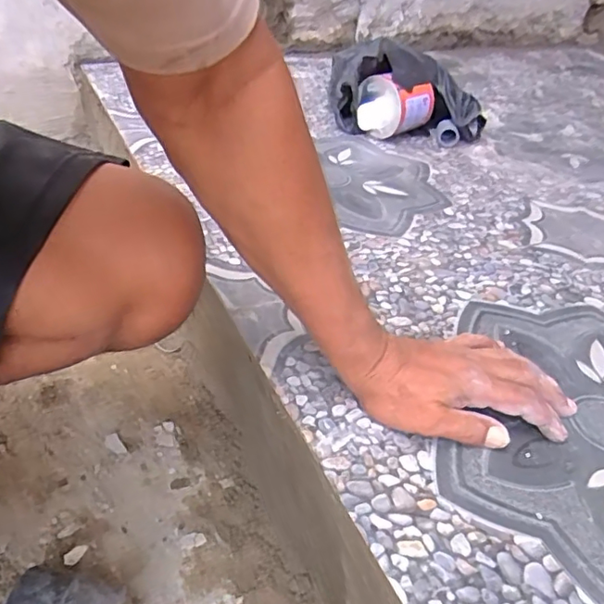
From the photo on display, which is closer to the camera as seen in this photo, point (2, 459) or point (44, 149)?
point (44, 149)

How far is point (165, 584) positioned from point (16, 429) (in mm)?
255

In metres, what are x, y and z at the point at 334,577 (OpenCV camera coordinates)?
(0.026, 0.220, 0.456)

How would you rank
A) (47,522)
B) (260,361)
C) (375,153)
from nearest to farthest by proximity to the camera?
(260,361) → (47,522) → (375,153)

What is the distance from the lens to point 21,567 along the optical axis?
0.526 metres

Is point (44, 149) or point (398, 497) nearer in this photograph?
point (398, 497)

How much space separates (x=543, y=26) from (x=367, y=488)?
170.2 cm

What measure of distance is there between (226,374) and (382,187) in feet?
1.193

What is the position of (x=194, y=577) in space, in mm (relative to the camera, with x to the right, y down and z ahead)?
(-102, 261, 540)

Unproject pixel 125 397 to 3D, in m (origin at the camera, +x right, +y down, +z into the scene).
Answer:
(-0.220, 0.120, 0.712)

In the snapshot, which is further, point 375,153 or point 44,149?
point 375,153

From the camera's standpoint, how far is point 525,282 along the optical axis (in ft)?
2.164

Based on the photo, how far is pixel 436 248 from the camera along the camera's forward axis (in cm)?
69.8

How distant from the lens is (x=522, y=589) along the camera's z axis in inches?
14.34

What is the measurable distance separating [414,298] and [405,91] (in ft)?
1.492

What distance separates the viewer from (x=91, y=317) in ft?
1.424

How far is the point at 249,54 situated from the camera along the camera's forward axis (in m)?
0.342

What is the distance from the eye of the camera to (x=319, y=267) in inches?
16.00

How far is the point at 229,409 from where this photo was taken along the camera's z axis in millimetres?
663

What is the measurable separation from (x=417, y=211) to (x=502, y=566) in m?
0.495

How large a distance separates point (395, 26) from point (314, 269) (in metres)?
1.251

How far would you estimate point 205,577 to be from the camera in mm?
541

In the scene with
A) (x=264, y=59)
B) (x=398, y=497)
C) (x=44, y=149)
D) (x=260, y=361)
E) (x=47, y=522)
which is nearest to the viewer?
(x=264, y=59)
